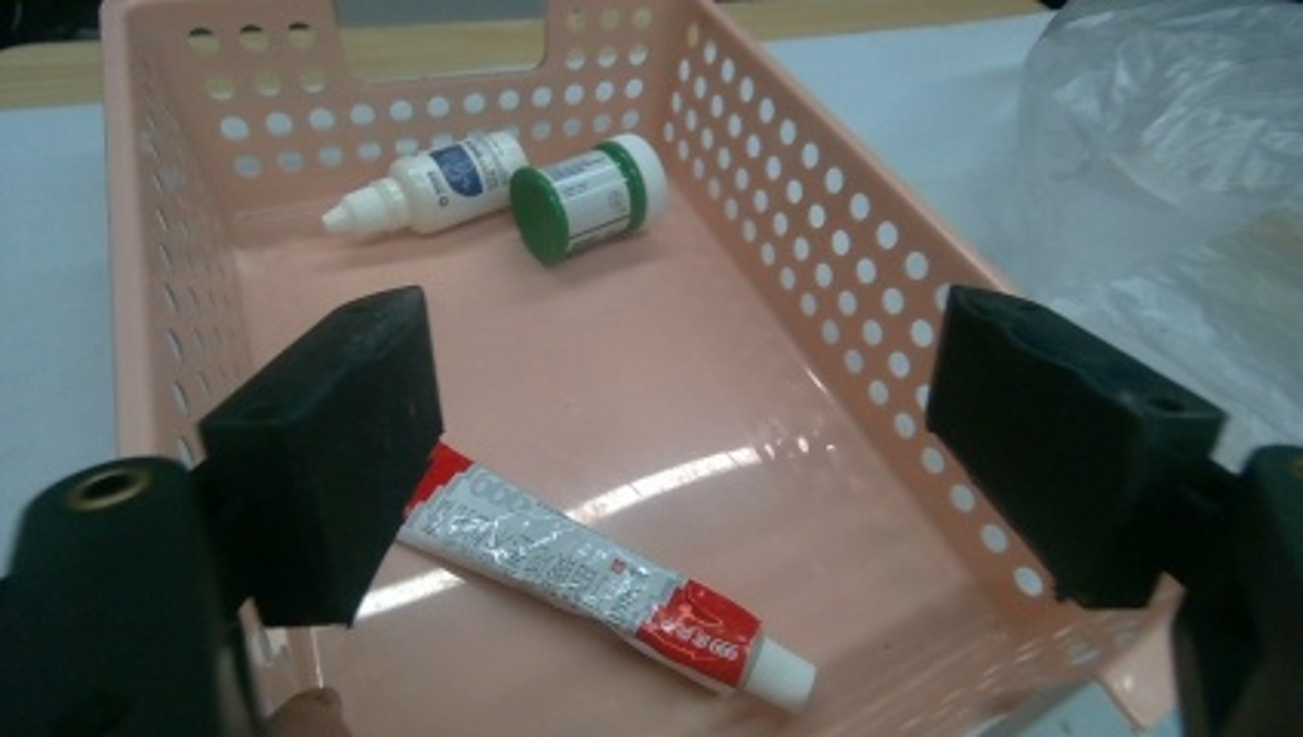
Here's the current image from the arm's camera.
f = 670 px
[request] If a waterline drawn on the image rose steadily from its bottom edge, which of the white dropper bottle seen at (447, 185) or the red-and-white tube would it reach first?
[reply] the red-and-white tube
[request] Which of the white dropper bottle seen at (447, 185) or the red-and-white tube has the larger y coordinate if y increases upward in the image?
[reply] the white dropper bottle
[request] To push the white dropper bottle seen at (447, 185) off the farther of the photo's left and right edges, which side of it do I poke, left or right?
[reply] left
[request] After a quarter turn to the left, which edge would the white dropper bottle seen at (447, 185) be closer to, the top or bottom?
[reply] bottom
